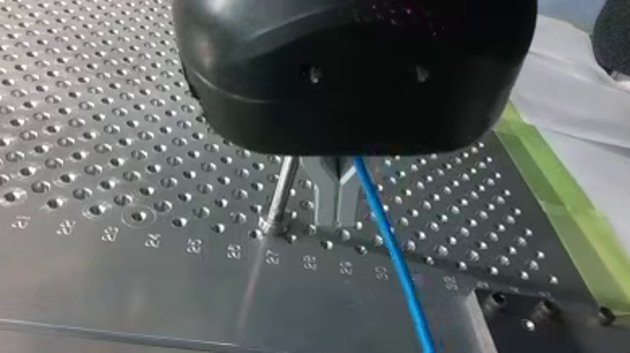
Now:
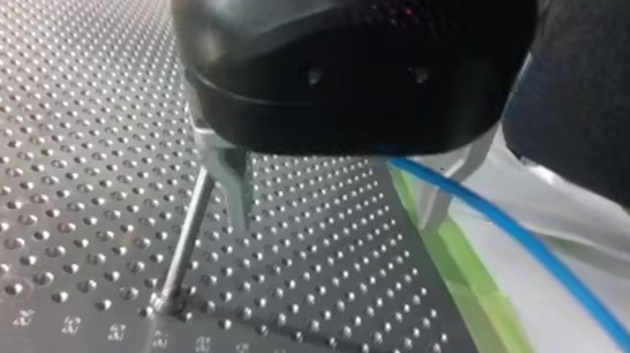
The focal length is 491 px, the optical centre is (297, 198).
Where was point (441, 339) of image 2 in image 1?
[537, 256]
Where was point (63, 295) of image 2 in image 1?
[183, 220]
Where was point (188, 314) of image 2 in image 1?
[293, 236]
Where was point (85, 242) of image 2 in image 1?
[192, 173]
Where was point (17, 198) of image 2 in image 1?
[127, 135]
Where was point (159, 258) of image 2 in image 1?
[259, 186]
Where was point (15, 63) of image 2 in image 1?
[101, 9]
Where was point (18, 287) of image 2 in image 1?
[143, 214]
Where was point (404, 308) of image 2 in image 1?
[498, 228]
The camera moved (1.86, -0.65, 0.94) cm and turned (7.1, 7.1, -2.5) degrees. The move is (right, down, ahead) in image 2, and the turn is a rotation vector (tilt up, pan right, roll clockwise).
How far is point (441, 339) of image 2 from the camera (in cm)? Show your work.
Same point in image 1: (537, 256)
Lens distortion: small
Without the rotation = (537, 256) rotated by (-7.1, -7.1, 2.5) degrees = (466, 323)
Shift in x = 466 - 441 = 25 px
Pixels from centre = 466 - 297 = 169 px
Depth = (focal length * move right - pixels from centre * move ahead) / shift = (491 * 1.86 - 169 * 0.94) / 25 = (913.26 - 158.86) / 25 = 754.4 / 25 = 30.2 cm
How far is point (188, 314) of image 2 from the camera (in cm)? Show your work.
Same point in image 1: (293, 236)
Lens distortion: small
Without the rotation = (293, 236) rotated by (-7.1, -7.1, 2.5) degrees = (228, 297)
Shift in x = 228 - 188 = 40 px
Pixels from centre = 228 - 297 = -69 px
Depth = (focal length * move right - pixels from centre * move ahead) / shift = (491 * 1.86 - (-69) * 0.94) / 40 = (913.26 - (-64.86)) / 40 = 978.12 / 40 = 24.5 cm
